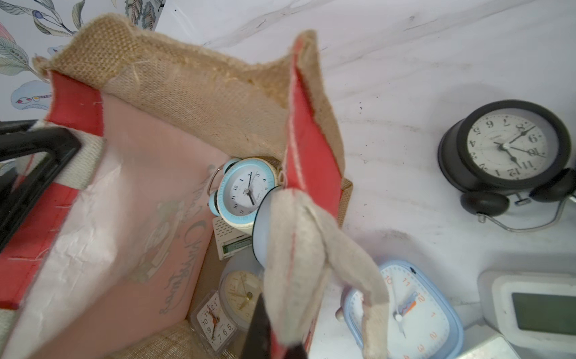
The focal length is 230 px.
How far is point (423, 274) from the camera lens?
244 mm

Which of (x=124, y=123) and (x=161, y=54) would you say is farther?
(x=124, y=123)

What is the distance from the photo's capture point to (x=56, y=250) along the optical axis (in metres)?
0.130

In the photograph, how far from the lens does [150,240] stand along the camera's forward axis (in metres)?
0.200

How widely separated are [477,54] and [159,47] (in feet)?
1.163

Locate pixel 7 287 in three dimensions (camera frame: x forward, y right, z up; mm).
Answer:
(115, -158, -57)

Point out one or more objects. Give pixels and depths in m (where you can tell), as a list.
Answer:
- bag (182,89): 0.131 m
- white handle (306,250)
- blue-rimmed alarm clock (246,191): 0.235 m

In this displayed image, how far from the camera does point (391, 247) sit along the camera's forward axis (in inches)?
10.80

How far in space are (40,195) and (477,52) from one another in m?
0.436

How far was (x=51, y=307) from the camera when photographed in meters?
0.133

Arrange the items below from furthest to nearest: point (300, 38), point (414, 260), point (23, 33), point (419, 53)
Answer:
point (23, 33) → point (419, 53) → point (414, 260) → point (300, 38)

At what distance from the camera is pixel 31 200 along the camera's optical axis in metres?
0.119

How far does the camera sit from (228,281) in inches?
10.82

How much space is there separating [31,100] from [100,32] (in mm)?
481

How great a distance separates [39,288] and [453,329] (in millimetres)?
330

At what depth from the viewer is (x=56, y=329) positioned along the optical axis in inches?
5.52

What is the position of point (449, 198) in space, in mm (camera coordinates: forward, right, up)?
(269, 181, -20)

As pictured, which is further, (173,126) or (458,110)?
(458,110)
